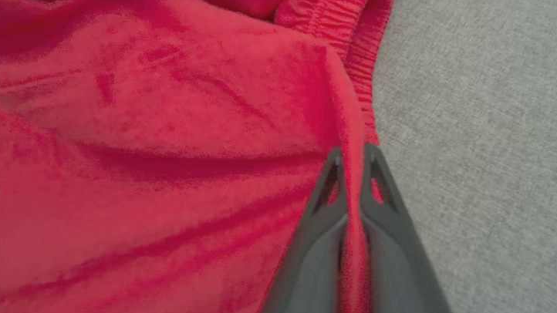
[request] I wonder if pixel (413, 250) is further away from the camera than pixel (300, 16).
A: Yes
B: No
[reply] B
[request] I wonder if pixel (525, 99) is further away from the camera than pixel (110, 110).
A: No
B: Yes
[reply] B
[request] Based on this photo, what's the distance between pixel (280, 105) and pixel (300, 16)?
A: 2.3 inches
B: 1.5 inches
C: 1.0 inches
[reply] B
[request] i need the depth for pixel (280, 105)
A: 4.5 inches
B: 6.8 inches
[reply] A
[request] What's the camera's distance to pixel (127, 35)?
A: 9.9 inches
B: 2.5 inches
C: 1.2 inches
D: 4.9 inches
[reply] D
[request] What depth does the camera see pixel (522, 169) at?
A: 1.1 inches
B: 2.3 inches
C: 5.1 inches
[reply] C
